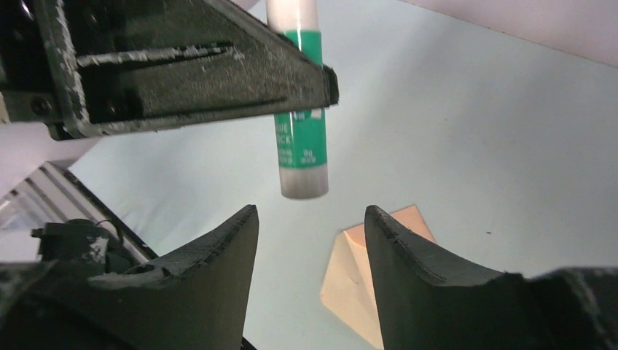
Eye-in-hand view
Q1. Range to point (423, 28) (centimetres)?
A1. Around 64 centimetres.

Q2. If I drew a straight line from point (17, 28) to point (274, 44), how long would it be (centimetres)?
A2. It's about 8 centimetres.

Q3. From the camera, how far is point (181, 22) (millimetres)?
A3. 103 millimetres or so.

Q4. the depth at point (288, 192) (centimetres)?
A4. Roughly 12 centimetres.

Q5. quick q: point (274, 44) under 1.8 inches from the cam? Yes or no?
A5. no

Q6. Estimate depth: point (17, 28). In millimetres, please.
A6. Roughly 101 millimetres from the viewpoint.

